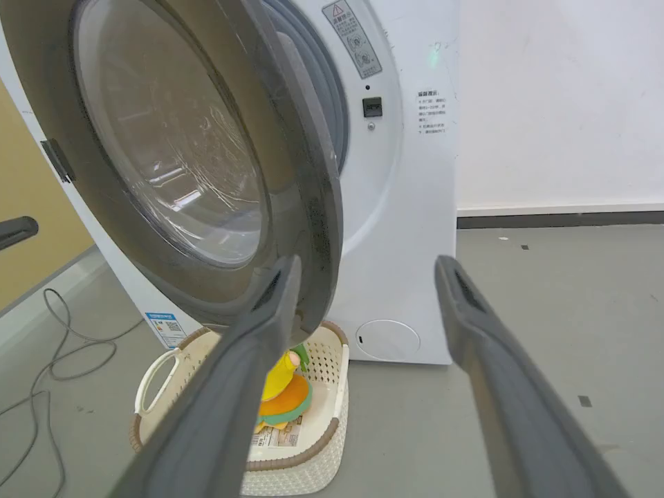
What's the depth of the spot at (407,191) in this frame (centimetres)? 42.0 centimetres or so.
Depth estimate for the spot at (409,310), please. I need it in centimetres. It's roughly 53.3 centimetres from the lens.
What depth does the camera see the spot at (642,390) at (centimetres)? It's about 50.3 centimetres away.
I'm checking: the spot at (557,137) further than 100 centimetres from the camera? no
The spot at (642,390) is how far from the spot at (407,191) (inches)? approx 20.6 inches
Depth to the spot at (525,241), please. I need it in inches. About 34.9 inches from the camera.
